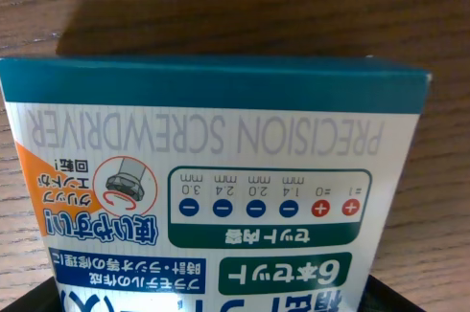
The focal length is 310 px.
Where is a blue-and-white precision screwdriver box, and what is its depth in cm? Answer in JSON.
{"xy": [208, 144], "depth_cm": 5.2}
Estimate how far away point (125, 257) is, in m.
0.061
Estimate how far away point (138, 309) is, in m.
0.065
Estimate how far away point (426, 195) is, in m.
0.084
